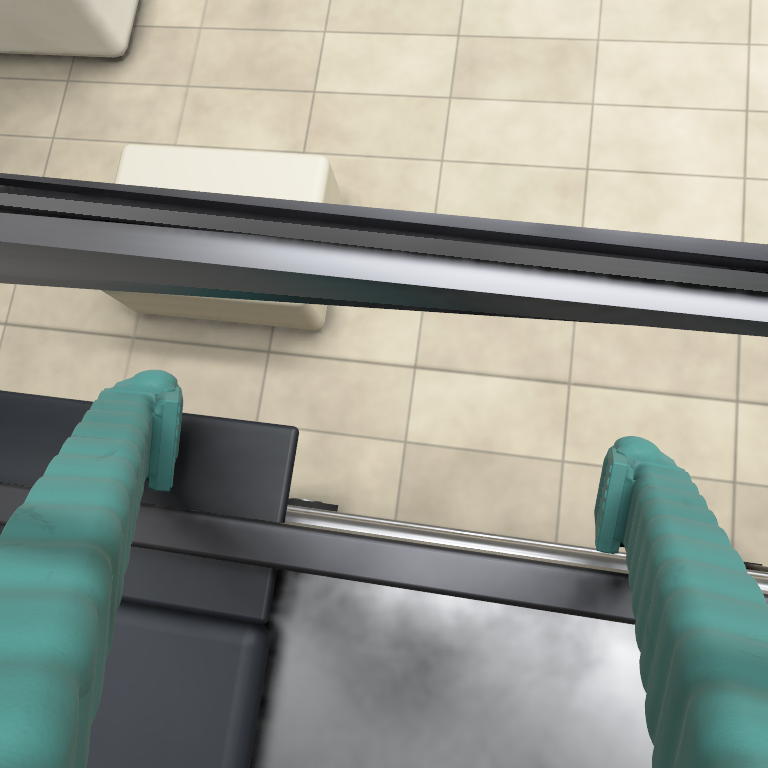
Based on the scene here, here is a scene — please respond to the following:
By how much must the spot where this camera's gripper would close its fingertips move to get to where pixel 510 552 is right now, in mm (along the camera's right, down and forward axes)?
(58, 49, 12)

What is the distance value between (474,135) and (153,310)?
2.497 ft

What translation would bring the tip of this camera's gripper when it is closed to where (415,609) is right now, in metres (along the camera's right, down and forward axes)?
(0.012, 0.077, 0.012)

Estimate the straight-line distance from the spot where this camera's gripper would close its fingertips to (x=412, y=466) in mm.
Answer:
956

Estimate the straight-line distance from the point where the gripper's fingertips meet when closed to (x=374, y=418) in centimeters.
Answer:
97.5

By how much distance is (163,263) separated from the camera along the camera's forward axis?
7.5cm

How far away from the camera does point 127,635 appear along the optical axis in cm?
29.4

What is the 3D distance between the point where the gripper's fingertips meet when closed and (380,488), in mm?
959

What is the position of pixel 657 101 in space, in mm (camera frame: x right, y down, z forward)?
(562, -581, 1340)

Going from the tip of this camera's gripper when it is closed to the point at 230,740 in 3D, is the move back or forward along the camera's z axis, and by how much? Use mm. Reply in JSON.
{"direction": "back", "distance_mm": 21}

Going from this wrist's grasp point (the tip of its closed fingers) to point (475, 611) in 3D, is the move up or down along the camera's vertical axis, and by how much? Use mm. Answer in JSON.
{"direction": "down", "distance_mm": 76}

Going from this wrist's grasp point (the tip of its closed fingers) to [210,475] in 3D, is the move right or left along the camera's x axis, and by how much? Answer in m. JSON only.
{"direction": "left", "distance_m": 0.084}

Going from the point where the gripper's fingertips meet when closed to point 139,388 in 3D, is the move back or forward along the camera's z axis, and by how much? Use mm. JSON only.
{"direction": "back", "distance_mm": 29}

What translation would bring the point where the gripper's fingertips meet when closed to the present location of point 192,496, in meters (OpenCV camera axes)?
(-0.093, 0.021, 0.004)

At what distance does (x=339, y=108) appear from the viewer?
1.43 m

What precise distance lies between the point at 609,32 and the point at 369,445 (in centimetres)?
101.2

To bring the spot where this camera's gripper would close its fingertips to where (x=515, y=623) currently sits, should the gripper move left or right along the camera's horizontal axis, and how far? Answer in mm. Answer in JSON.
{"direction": "right", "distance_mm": 59}

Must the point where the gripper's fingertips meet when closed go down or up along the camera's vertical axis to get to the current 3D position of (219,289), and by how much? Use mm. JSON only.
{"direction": "up", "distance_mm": 43}

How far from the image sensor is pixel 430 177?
53.81 inches

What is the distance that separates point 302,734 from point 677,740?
23.8 cm
